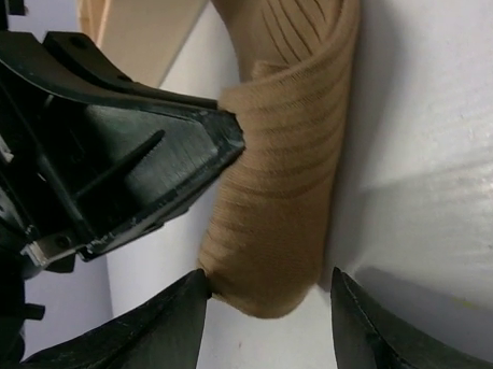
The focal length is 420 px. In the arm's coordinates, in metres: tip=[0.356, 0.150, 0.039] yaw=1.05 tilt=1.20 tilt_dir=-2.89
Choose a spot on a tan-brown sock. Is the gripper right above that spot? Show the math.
Tan-brown sock: at (293, 23)
Where the gripper would land: (280, 280)
Gap right in the image: about -0.010 m (measured in the arm's xy plane; from this camera angle, the point appears right of the landing spot)
Gap up in the image: about 0.092 m
Image right, in the arm's axes = (cos(yaw), sin(yaw)) = (cos(1.05), sin(1.05)) = (0.498, 0.867)
Image up, in the arm's axes = (-sin(yaw), cos(yaw)) = (-0.867, 0.498)
Move = gap right * image right + gap up * image up = -0.010 * (0.498, 0.867) + 0.092 * (-0.867, 0.498) = (-0.085, 0.037) m
Target = tip + move = (0.356, 0.150) + (-0.085, 0.037) = (0.271, 0.187) m
Length of the move = sqrt((-0.085)^2 + 0.037^2) = 0.093 m
Lined up (within 0.02 m)? 0.093 >= 0.02, so no
